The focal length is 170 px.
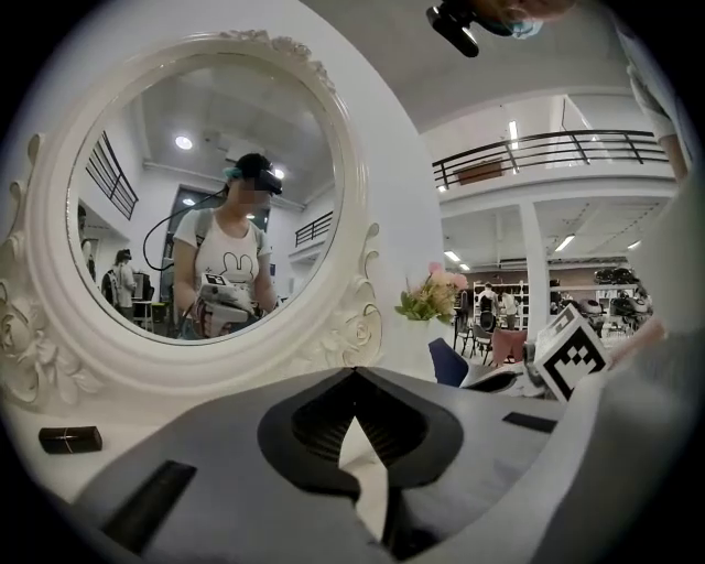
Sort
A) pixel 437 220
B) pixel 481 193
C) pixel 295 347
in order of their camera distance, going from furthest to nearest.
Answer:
pixel 481 193
pixel 437 220
pixel 295 347

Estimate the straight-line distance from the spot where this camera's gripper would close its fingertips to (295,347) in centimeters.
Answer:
13.9

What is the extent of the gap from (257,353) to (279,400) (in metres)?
0.145

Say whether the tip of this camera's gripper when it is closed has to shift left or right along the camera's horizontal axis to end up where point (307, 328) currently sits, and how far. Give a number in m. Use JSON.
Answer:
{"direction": "left", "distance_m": 0.073}

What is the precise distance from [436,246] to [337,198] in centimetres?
64.8

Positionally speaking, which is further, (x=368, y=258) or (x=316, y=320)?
(x=368, y=258)

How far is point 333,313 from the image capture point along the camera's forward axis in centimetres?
26.7

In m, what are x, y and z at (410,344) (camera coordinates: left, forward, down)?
(-0.137, 0.377, 0.151)

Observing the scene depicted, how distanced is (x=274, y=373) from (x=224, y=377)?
0.068m

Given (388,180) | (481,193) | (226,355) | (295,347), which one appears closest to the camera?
(226,355)

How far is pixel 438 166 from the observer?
273.9 centimetres

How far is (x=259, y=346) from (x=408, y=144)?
37.24 inches

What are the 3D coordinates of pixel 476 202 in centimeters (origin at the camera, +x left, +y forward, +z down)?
(-199.0, 218.4, -129.5)

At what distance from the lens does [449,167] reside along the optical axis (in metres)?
2.593

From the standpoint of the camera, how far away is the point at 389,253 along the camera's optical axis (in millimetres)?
404

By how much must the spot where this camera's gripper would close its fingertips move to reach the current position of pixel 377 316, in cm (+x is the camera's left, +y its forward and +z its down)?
(-4.3, 23.9, 2.1)

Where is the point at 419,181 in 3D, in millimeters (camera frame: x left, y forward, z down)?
(-303, 671, -466)

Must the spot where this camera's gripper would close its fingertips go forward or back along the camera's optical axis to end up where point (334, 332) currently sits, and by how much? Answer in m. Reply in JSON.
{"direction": "forward", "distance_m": 0.160}

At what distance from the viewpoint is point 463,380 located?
0.701 metres

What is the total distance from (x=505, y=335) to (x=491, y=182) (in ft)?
7.898

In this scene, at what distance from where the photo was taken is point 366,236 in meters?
0.328

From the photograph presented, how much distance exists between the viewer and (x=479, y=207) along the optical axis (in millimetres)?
2160

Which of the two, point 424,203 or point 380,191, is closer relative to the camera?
point 380,191

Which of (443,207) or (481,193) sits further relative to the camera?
(443,207)

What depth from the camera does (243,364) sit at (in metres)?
0.161

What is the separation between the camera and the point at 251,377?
0.166 metres

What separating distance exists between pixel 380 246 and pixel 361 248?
0.250 feet
